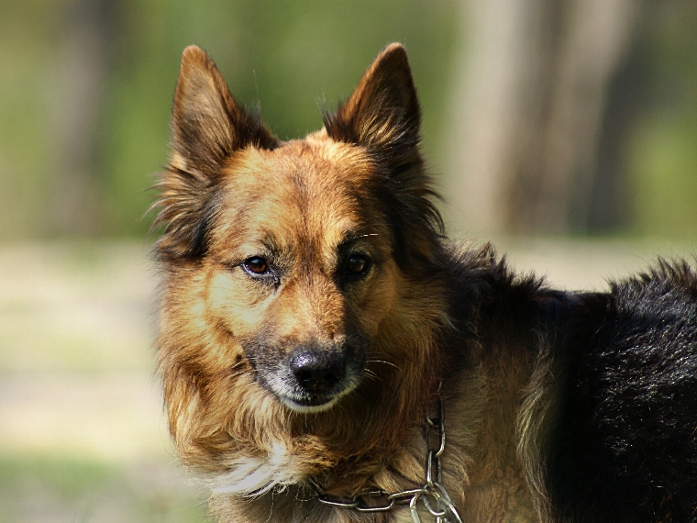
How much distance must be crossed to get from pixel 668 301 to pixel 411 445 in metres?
1.23

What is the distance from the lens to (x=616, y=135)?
24.1 m

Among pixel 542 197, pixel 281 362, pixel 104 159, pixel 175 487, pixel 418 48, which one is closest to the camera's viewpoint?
pixel 281 362

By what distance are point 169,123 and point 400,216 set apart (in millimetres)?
1239

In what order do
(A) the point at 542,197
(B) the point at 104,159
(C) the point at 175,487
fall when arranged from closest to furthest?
(C) the point at 175,487
(A) the point at 542,197
(B) the point at 104,159

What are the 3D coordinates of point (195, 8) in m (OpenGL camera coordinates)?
(-4.88, 8.08, -29.64)

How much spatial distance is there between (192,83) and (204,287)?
963mm

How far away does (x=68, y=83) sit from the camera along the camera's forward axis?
22393mm

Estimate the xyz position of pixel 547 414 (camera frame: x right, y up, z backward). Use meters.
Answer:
(0.81, -0.62, -3.80)

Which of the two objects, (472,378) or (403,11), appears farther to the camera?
(403,11)

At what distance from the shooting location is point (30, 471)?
24.5 ft

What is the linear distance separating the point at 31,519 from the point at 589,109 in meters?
12.0

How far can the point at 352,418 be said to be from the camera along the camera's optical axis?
13.2 ft

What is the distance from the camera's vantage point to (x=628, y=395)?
12.0ft

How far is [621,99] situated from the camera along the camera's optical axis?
23.3 metres

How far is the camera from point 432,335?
13.3 ft

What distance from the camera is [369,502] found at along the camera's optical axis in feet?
12.7

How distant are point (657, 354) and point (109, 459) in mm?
5483

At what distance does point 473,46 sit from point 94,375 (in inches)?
366

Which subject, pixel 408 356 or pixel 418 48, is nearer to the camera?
pixel 408 356

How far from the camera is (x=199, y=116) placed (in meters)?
4.35

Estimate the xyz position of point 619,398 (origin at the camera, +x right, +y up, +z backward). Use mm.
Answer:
(1066, -540, -3671)

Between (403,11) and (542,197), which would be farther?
(403,11)
